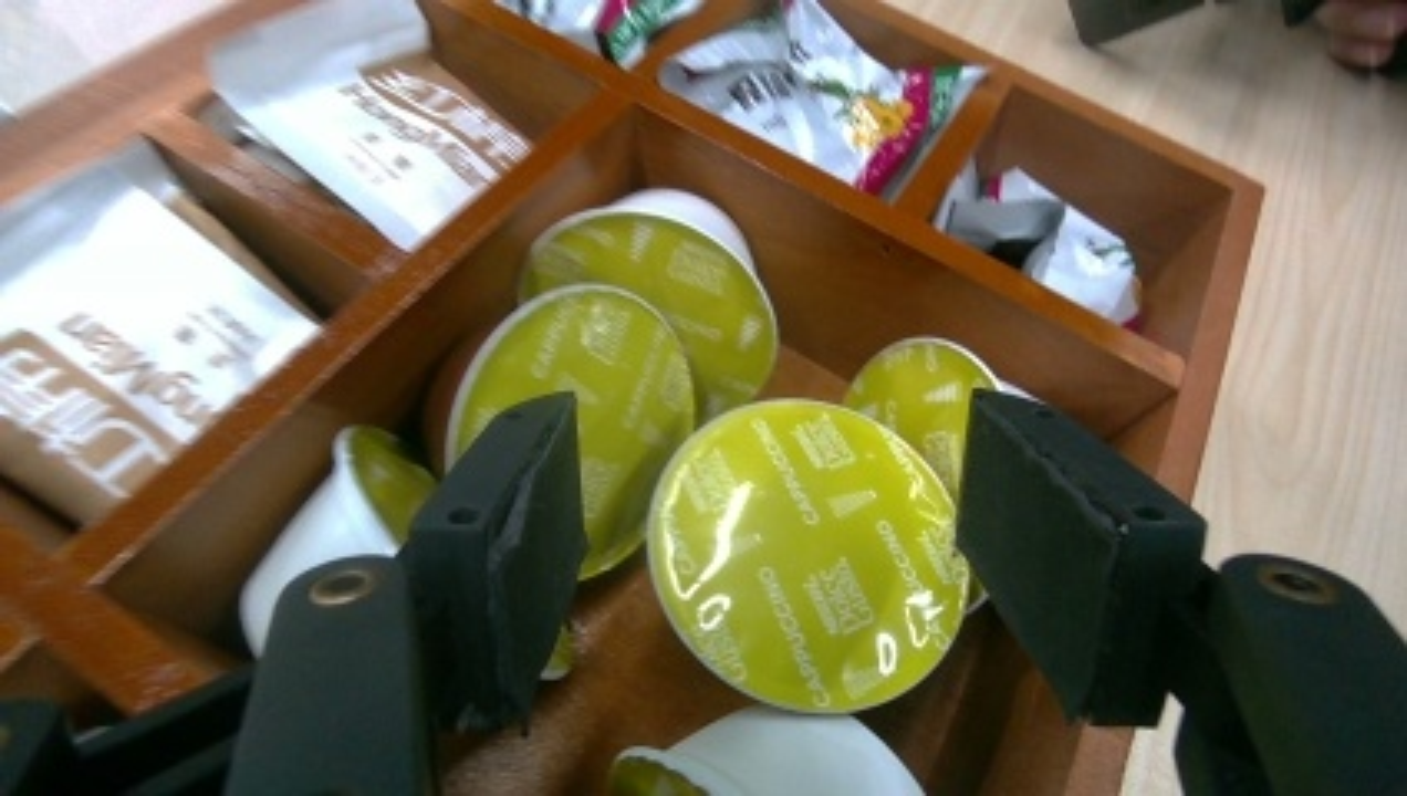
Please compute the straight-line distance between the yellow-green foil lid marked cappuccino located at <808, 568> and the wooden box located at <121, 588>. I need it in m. distance from the yellow-green foil lid marked cappuccino located at <808, 568> to the wooden box located at <121, 588> is roughly 0.096 m
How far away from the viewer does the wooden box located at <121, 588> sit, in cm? Along the camera's viewing axis, the wooden box located at <121, 588> is 9.4 cm out.
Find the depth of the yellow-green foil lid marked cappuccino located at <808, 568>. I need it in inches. Along the camera's viewing axis, the yellow-green foil lid marked cappuccino located at <808, 568> is 4.5 in out.
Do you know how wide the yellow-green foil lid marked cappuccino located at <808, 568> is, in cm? Side to side, the width of the yellow-green foil lid marked cappuccino located at <808, 568> is about 5.3 cm.
